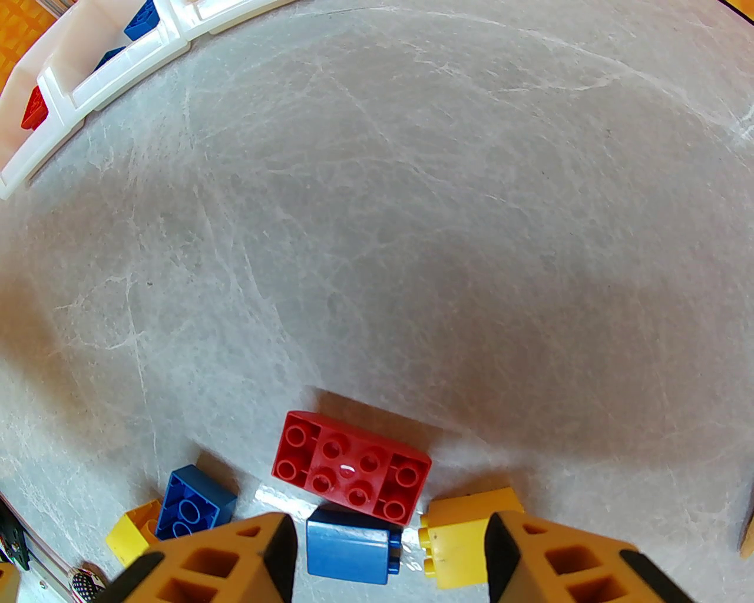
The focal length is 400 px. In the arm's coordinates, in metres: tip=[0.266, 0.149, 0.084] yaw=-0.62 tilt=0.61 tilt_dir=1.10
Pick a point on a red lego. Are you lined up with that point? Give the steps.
Red lego: pixel (352, 465)
Spot straight below the gripper: (403, 462)
Offset right in the picture: about -0.021 m
Offset up in the picture: about -0.002 m
Picture right, in the arm's axes = (cos(yaw), sin(yaw)) = (cos(-0.62), sin(-0.62)) = (0.814, -0.581)
Picture up, in the arm's axes = (-sin(yaw), cos(yaw)) = (0.581, 0.814)
Move = offset right * picture right + offset up * picture up = -0.021 * (0.814, -0.581) + (-0.002) * (0.581, 0.814) = (-0.018, 0.011) m
New position = tip + move = (0.266, 0.149) + (-0.018, 0.011) = (0.248, 0.160) m
Length of the move = sqrt((-0.018)^2 + 0.011^2) = 0.021 m
Lined up (within 0.02 m)? 0.021 >= 0.02, so no
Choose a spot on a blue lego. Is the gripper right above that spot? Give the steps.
Blue lego: pixel (351, 550)
Spot straight below the gripper: (403, 462)
Offset right in the picture: about -0.023 m
Offset up in the picture: about -0.045 m
Picture right, in the arm's axes = (cos(yaw), sin(yaw)) = (cos(-0.62), sin(-0.62)) = (0.814, -0.581)
Picture up, in the arm's axes = (-sin(yaw), cos(yaw)) = (0.581, 0.814)
Move = offset right * picture right + offset up * picture up = -0.023 * (0.814, -0.581) + (-0.045) * (0.581, 0.814) = (-0.045, -0.023) m
New position = tip + move = (0.266, 0.149) + (-0.045, -0.023) = (0.221, 0.126) m
Length of the move = sqrt((-0.045)^2 + (-0.023)^2) = 0.051 m
Lined up (within 0.02 m)? 0.051 >= 0.02, so no
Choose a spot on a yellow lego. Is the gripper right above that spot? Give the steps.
Yellow lego: pixel (465, 530)
Spot straight below the gripper: (403, 462)
Offset right in the picture: about 0.025 m
Offset up in the picture: about -0.026 m
Picture right, in the arm's axes = (cos(yaw), sin(yaw)) = (cos(-0.62), sin(-0.62)) = (0.814, -0.581)
Picture up, in the arm's axes = (-sin(yaw), cos(yaw)) = (0.581, 0.814)
Move = offset right * picture right + offset up * picture up = 0.025 * (0.814, -0.581) + (-0.026) * (0.581, 0.814) = (0.005, -0.036) m
New position = tip + move = (0.266, 0.149) + (0.005, -0.036) = (0.271, 0.113) m
Length of the move = sqrt(0.005^2 + (-0.036)^2) = 0.036 m
Lined up (within 0.02 m)? 0.036 >= 0.02, so no
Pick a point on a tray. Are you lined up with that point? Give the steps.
Tray: pixel (106, 70)
Spot straight below the gripper: (403, 462)
Offset right in the picture: about -0.207 m
Offset up in the picture: about 0.243 m
Picture right, in the arm's axes = (cos(yaw), sin(yaw)) = (cos(-0.62), sin(-0.62)) = (0.814, -0.581)
Picture up, in the arm's axes = (-sin(yaw), cos(yaw)) = (0.581, 0.814)
Move = offset right * picture right + offset up * picture up = -0.207 * (0.814, -0.581) + 0.243 * (0.581, 0.814) = (-0.027, 0.318) m
New position = tip + move = (0.266, 0.149) + (-0.027, 0.318) = (0.239, 0.467) m
Length of the move = sqrt((-0.027)^2 + 0.318^2) = 0.319 m
Lined up (within 0.02 m)? 0.319 >= 0.02, so no
